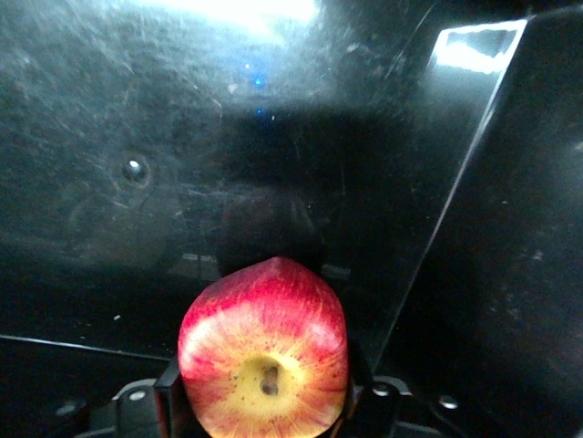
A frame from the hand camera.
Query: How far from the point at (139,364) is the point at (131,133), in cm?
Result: ~12.9cm.
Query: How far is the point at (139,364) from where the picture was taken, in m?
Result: ~0.199m.
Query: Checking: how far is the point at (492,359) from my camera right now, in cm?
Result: ~13.9cm.
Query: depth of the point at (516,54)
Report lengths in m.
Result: ~0.149m.
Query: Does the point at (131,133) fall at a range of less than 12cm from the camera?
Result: No.
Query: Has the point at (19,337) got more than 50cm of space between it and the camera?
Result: No.
